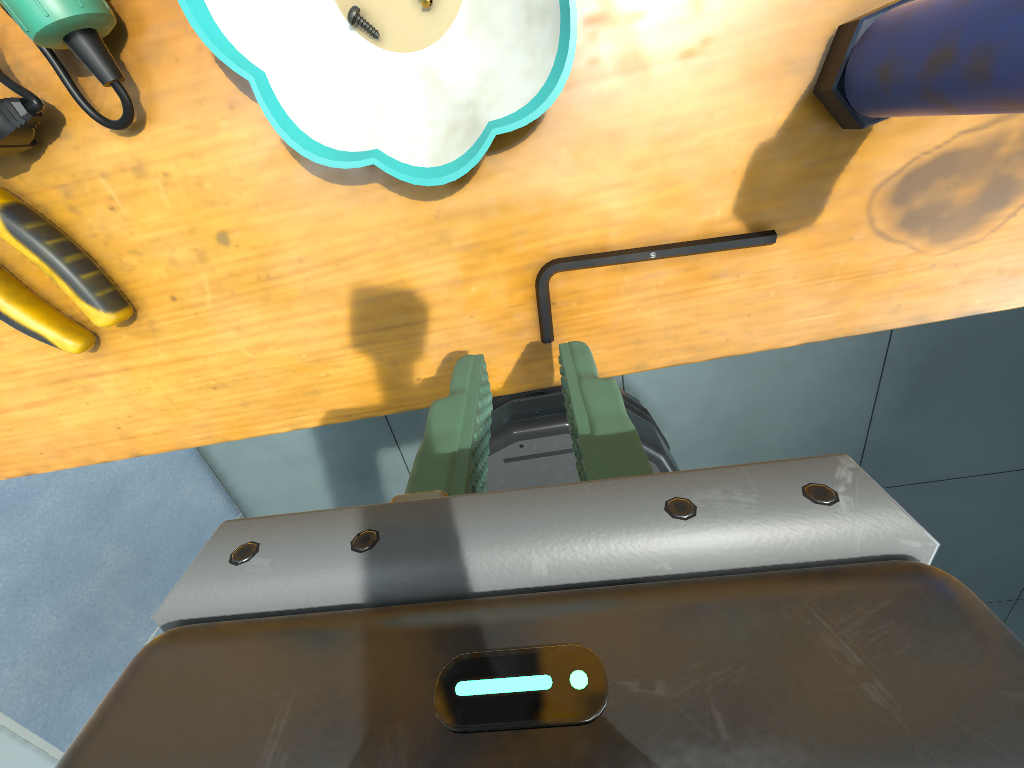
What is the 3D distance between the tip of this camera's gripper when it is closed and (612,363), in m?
0.060

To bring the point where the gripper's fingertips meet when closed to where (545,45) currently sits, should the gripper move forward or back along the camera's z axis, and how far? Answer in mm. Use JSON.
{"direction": "back", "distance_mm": 26}

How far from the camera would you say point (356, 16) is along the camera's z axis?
0.140m

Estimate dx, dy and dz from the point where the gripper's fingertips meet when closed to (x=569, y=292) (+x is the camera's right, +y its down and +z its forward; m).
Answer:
(0.020, -0.035, 0.026)

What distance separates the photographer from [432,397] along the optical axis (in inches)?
8.53

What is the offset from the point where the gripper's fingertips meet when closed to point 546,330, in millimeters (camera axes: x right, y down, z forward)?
(10, -19, 29)

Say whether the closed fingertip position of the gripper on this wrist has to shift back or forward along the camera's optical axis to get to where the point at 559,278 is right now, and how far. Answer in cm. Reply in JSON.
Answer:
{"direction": "forward", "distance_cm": 2.3}

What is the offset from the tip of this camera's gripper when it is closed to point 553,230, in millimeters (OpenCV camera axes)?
(12, -57, 13)

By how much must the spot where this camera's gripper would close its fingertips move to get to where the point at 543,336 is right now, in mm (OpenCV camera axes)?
(9, -16, 31)

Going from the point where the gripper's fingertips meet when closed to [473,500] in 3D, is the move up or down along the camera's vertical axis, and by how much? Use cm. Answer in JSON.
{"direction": "down", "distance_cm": 2.4}

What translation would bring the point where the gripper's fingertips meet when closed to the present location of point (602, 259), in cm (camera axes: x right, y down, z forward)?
(3.2, -4.5, 1.3)

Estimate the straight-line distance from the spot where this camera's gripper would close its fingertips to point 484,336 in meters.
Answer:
0.044

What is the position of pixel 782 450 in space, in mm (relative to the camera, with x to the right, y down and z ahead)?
(712, 175, 1166)

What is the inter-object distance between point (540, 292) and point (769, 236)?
91mm

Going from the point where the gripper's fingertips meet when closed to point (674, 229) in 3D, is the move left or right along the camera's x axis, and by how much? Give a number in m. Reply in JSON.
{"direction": "right", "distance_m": 0.060}

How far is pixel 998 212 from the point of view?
170mm

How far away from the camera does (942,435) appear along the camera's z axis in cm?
113.5

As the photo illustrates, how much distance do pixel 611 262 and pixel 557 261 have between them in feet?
0.071

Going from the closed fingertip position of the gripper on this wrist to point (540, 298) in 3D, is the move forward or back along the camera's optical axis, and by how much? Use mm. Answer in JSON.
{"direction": "forward", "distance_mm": 22}
